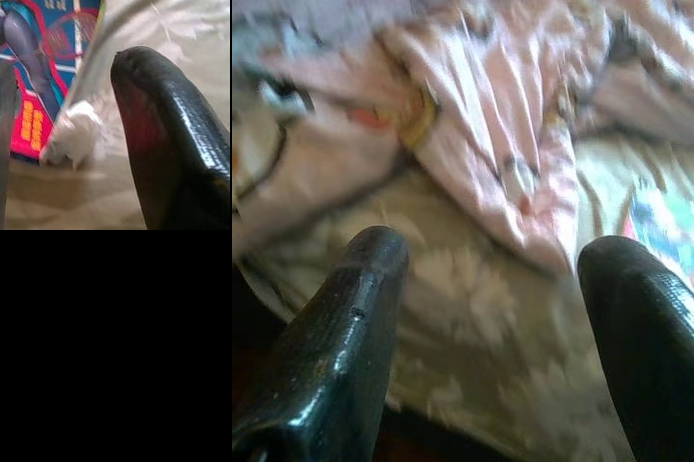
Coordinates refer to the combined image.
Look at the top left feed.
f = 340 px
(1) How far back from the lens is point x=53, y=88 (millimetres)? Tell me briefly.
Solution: Point x=53, y=88 has a depth from the camera of 241 millimetres.
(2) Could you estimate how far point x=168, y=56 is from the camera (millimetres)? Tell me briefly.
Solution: The z-distance from the camera to point x=168, y=56 is 275 millimetres.
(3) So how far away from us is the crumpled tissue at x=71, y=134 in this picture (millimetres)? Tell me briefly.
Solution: In this image, the depth of the crumpled tissue at x=71, y=134 is roughly 224 millimetres.
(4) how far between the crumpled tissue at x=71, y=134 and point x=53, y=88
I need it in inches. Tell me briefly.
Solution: distance from the crumpled tissue at x=71, y=134 to point x=53, y=88 is roughly 1.6 inches
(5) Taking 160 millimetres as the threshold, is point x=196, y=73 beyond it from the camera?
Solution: Yes
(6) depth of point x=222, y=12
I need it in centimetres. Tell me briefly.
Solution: Point x=222, y=12 appears at a camera distance of 29.8 centimetres.
